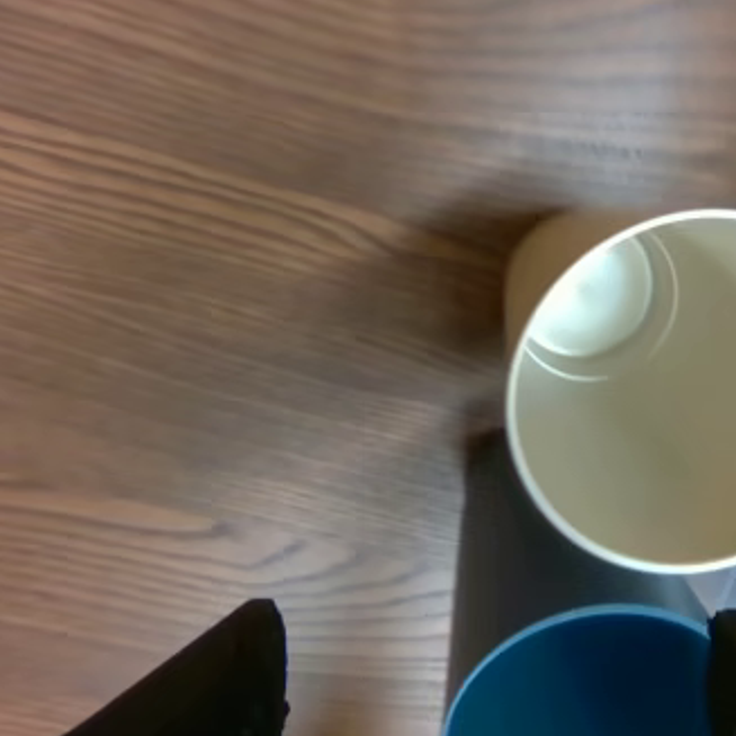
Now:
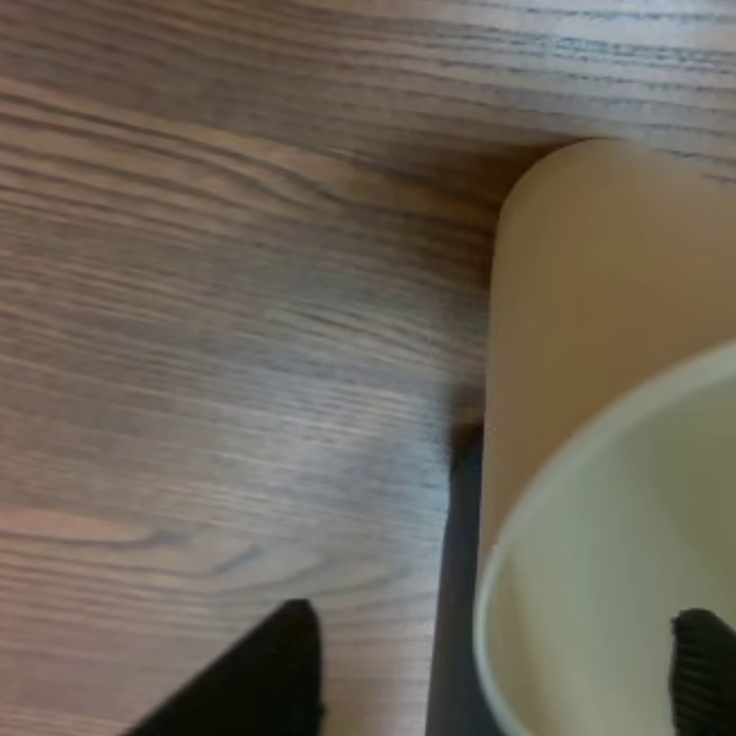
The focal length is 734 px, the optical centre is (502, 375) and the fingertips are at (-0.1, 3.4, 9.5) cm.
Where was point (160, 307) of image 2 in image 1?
[250, 328]
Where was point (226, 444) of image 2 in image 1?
[285, 445]
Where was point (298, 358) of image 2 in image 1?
[350, 373]
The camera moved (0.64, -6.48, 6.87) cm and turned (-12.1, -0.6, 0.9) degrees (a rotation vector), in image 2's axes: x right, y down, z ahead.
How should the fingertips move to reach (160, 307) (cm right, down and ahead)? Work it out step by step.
Match in image 1: (250, 328)
Lens distortion: small
Corrected for the turn = (250, 328) rotated by (12.1, 0.6, -0.9) degrees = (248, 172)
Disparity in y = 172 - 307 = -135 px
Pixels from centre = 172 - 375 = -203 px
Depth = (focal length · move down - pixels from centre · move ahead) / disparity = (734 · (-6.48) - (-203) · 6.87) / (-135) = (-4756.32 - (-1394.61)) / (-135) = -3361.71 / (-135) = 24.9 cm
Right of the camera = (x - centre x) · depth / focal length = (160 - 502) · 24.9 / 734 = -11.6 cm
Down from the camera = (y - centre y) · depth / focal length = (307 - 375) · 24.9 / 734 = -2.3 cm
From the fingertips = (right, down, depth) - fingertips = (-11.6, -2.3, 24.9) - (-0.1, 3.4, 9.5) = (-11.5, -5.7, 15.4) cm
Would the fingertips close on that exact spot? no
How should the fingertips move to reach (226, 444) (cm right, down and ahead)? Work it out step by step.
Match in image 1: (285, 445)
Lens distortion: small
Corrected for the turn = (285, 445) rotated by (12.1, 0.6, -0.9) degrees = (293, 293)
Disparity in y = 293 - 444 = -151 px
Pixels from centre = 293 - 375 = -82 px
Depth = (focal length · move down - pixels from centre · move ahead) / disparity = (734 · (-6.48) - (-82) · 6.87) / (-151) = (-4756.32 - (-563.34)) / (-151) = -4192.98 / (-151) = 27.8 cm
Right of the camera = (x - centre x) · depth / focal length = (226 - 502) · 27.8 / 734 = -10.5 cm
Down from the camera = (y - centre y) · depth / focal length = (444 - 375) · 27.8 / 734 = 2.6 cm
From the fingertips = (right, down, depth) - fingertips = (-10.5, 2.6, 27.8) - (-0.1, 3.4, 9.5) = (-10.4, -0.8, 18.3) cm
Would the fingertips close on that exact spot? no
